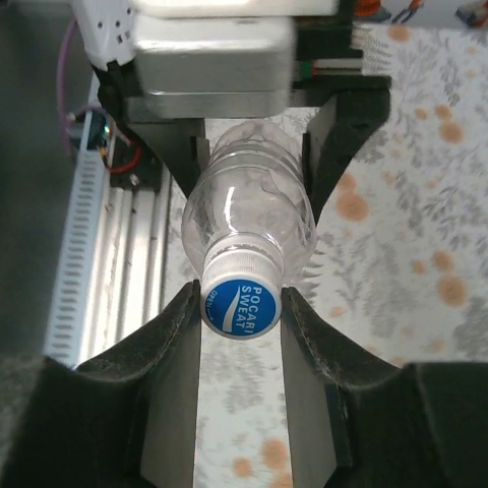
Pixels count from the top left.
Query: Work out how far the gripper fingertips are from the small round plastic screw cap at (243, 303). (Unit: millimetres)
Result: 15 millimeters.
